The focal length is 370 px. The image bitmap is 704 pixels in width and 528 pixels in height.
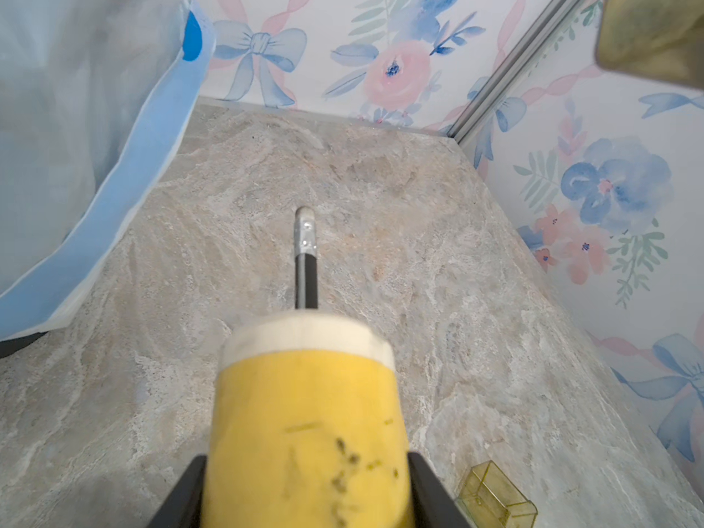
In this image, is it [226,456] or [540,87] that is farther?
[540,87]

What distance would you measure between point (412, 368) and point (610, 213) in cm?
47.3

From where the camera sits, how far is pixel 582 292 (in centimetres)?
72.4

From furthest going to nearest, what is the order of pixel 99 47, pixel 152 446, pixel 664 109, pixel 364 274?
pixel 664 109
pixel 364 274
pixel 152 446
pixel 99 47

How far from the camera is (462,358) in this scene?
496mm

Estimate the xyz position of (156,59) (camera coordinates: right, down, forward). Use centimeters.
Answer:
(-10.6, -10.3, 18.7)

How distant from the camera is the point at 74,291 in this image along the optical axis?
16.6 centimetres

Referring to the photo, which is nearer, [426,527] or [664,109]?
[426,527]

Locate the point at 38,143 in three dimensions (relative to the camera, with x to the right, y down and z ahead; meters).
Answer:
(-0.103, -0.037, 0.110)

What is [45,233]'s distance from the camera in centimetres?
13.4

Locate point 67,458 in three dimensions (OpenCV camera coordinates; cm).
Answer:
(-20.2, 12.9, 24.2)

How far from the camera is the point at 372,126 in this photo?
0.698m

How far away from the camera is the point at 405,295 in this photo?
0.505 meters

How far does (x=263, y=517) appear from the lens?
2.61 inches

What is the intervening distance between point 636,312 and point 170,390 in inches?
27.96

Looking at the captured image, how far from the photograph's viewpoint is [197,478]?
0.080 meters

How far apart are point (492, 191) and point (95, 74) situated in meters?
0.823

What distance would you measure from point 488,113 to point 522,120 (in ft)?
0.251

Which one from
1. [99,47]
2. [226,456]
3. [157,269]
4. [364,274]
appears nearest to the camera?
[226,456]

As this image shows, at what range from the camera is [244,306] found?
374 millimetres

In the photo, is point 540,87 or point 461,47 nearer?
point 461,47

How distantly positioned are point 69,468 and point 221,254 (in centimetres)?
21.6

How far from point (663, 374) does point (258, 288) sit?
0.649 metres
